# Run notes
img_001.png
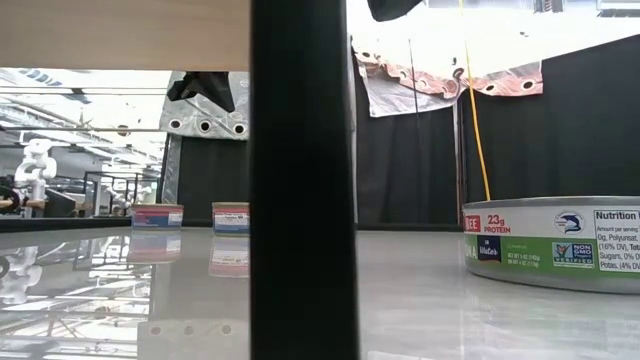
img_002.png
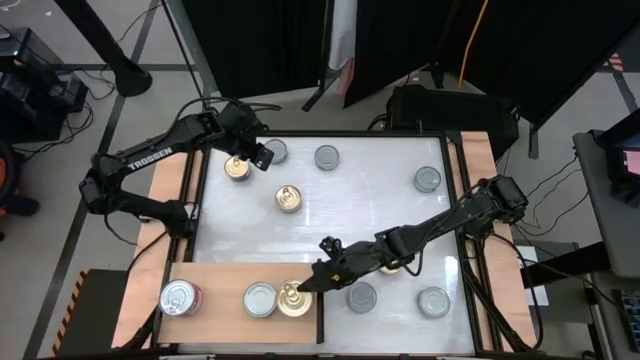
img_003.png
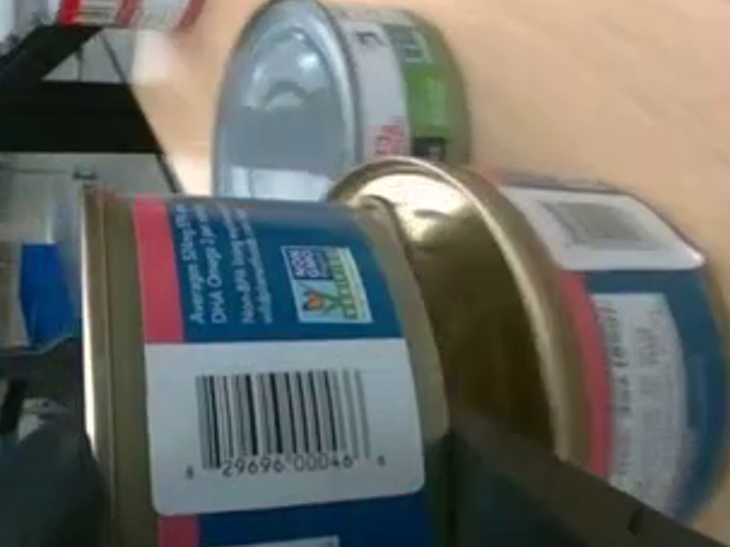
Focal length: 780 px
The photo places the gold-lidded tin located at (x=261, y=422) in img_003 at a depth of 8.7 cm.
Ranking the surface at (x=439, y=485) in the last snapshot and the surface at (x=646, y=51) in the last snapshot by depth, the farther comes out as the surface at (x=646, y=51) in the last snapshot.
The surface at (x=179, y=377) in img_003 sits 8.6 cm from the camera.
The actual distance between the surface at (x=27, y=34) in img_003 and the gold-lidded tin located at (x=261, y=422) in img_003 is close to 40.2 cm.
